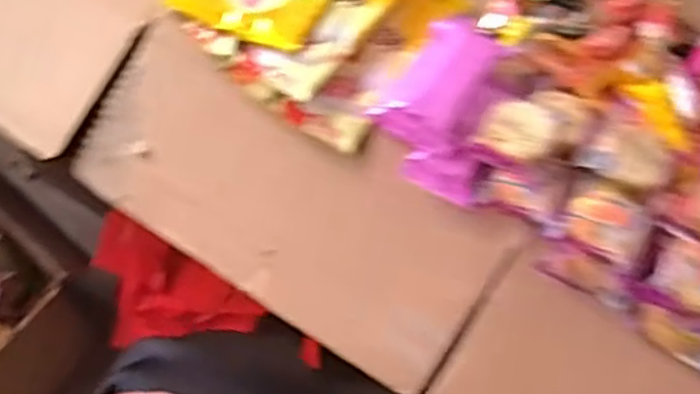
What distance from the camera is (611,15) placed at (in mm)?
540

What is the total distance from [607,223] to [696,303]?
0.207ft

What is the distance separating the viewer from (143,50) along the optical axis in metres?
0.507

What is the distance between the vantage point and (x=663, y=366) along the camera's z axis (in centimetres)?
49.3

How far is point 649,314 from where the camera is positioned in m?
0.490

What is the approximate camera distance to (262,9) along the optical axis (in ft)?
1.668

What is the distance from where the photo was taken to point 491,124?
0.480m

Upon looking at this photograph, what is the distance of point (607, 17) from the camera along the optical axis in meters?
0.538

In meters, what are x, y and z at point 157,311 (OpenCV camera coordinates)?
(-0.193, 0.114, 0.741)

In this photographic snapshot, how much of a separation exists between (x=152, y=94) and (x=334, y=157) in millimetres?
131

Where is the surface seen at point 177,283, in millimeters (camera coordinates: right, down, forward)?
(-179, 89, 768)

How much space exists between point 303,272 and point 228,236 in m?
0.054

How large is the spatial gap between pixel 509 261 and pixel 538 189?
4.9 cm

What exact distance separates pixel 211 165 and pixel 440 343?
18.4cm

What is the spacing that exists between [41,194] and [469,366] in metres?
0.658

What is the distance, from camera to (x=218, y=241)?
1.634 feet

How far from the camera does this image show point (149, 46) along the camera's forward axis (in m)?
0.508

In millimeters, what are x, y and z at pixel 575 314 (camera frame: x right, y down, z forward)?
(134, 71, 498)
